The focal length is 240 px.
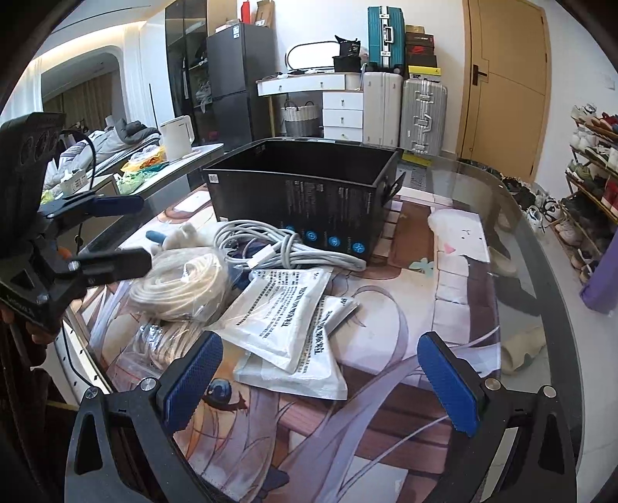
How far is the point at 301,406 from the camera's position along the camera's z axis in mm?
118

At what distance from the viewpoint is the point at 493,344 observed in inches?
5.35

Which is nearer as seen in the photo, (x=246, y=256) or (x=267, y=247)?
(x=267, y=247)

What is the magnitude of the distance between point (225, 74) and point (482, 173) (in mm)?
2422

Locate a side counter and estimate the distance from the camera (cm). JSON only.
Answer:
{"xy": [170, 163], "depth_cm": 91.4}

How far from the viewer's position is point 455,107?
154.2cm

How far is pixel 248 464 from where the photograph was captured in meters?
0.090

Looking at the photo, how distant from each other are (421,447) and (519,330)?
0.131 metres

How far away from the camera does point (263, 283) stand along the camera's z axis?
0.166 m

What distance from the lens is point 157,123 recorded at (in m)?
2.248

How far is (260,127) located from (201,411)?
2.487 metres

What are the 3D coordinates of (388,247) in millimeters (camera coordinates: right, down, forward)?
(66, -20, 222)

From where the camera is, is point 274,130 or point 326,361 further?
point 274,130

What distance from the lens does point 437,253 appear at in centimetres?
21.4

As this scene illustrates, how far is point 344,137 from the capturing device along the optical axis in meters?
1.782

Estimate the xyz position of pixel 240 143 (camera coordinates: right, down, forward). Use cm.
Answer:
(-82.7, -128.6, 212.0)

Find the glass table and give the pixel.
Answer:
(514, 240)

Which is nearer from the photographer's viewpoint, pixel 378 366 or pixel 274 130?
pixel 378 366

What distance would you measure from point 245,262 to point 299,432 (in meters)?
0.130
